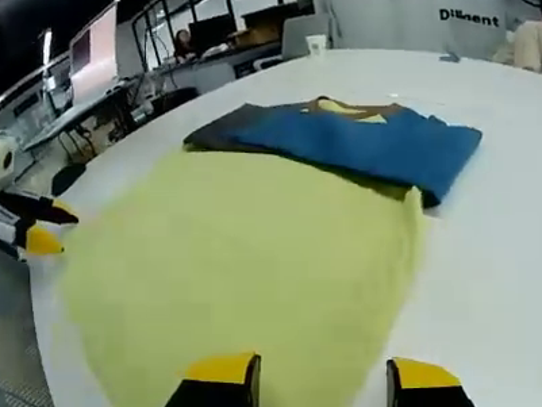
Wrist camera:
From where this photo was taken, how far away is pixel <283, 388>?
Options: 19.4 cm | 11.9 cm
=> 11.9 cm
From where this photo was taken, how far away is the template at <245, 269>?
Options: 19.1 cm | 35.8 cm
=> 19.1 cm
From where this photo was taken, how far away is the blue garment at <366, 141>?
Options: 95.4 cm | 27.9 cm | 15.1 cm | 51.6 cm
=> 27.9 cm
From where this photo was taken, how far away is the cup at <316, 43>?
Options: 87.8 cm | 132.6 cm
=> 87.8 cm
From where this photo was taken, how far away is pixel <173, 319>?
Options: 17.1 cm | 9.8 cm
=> 17.1 cm
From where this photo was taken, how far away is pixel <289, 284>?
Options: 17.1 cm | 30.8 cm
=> 17.1 cm
